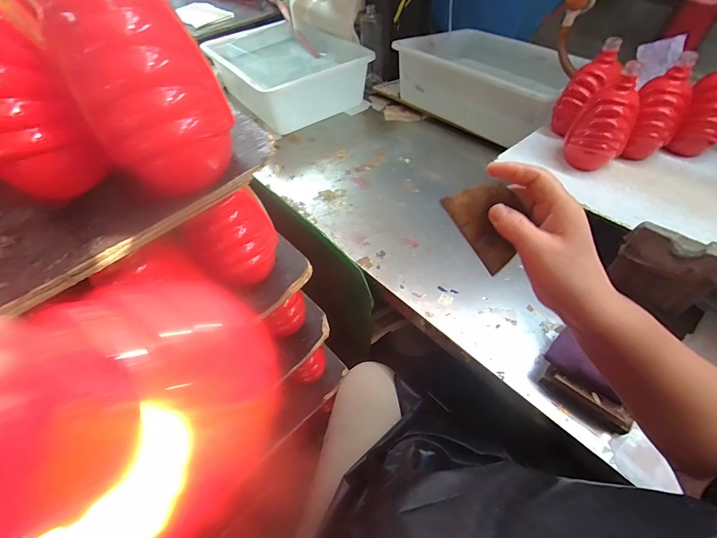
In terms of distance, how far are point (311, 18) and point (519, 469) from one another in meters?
1.33

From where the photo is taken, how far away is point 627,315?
27.4 centimetres

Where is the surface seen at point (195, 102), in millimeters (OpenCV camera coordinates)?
(-111, -114, 228)

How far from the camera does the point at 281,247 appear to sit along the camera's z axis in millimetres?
457

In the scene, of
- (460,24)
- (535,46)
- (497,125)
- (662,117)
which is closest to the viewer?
(662,117)

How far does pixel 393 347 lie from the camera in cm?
81.3

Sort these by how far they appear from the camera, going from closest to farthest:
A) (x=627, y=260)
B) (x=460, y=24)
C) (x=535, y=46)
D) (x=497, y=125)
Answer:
(x=627, y=260) < (x=497, y=125) < (x=535, y=46) < (x=460, y=24)

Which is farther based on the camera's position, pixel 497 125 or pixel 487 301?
pixel 497 125

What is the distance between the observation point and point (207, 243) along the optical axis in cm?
34.8

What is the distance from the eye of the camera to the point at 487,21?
3.736ft

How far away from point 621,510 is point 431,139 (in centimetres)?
88.6

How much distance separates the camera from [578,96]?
666 millimetres

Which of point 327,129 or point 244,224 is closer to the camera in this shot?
point 244,224

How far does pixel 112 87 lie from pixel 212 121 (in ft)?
0.19

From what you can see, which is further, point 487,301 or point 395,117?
point 395,117

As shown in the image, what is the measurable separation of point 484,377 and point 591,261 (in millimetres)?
329

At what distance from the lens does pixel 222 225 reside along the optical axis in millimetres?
350

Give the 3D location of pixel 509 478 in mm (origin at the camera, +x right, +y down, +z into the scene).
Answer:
(145, 200, 319)

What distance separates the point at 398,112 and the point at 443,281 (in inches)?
27.33

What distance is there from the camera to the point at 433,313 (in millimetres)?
595

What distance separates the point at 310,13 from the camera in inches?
43.31

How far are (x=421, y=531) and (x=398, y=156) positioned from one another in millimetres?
829

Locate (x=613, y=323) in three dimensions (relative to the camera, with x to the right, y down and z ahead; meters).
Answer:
(0.209, 0.044, 0.273)
